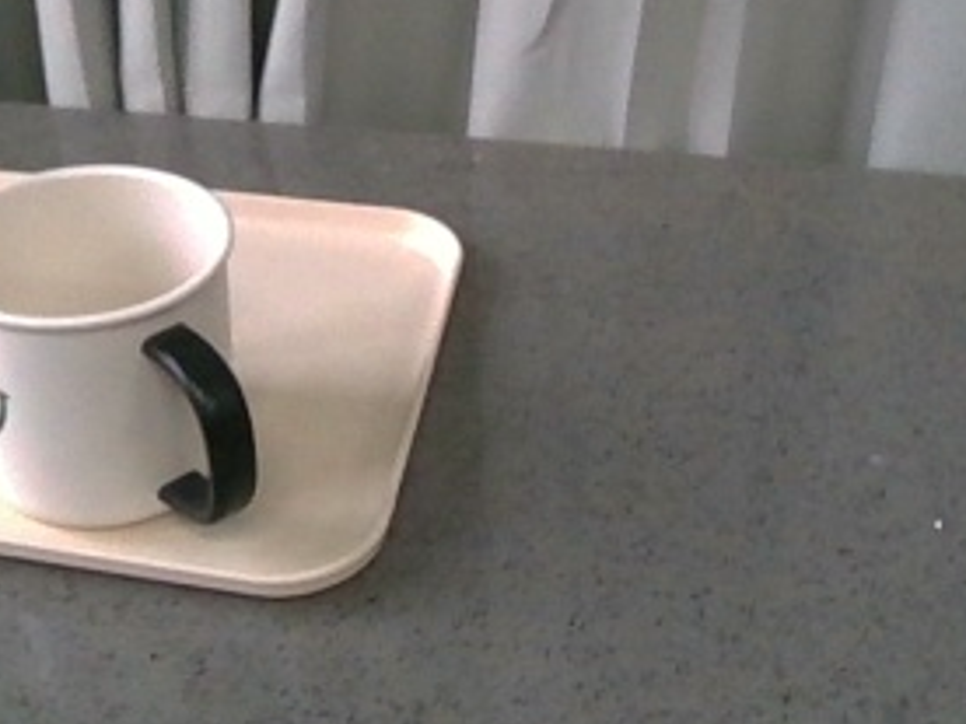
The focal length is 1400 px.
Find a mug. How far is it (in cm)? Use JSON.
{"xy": [75, 278], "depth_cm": 48.0}
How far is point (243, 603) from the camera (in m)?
0.422
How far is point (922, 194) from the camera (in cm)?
64.1
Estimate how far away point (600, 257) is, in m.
0.592
